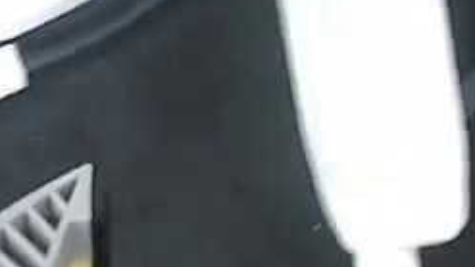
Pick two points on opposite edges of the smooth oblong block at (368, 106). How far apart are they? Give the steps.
Actual span ≈ 2.6 cm
Edges: (297, 117), (461, 92)
Span in pixels = sqrt((461 - 297)^2 + (117 - 92)^2) = 166 px
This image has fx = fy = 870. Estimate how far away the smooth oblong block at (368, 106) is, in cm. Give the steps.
Distance = focal length * actual span / span in pixels = 870 * 2.6 / 166 = 13.6 cm
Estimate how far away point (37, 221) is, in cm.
11.3
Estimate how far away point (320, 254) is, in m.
0.156
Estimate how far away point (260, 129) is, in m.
0.156
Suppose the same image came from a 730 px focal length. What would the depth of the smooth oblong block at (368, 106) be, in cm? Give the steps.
Distance = focal length * actual span / span in pixels = 730 * 2.6 / 166 = 11.4 cm
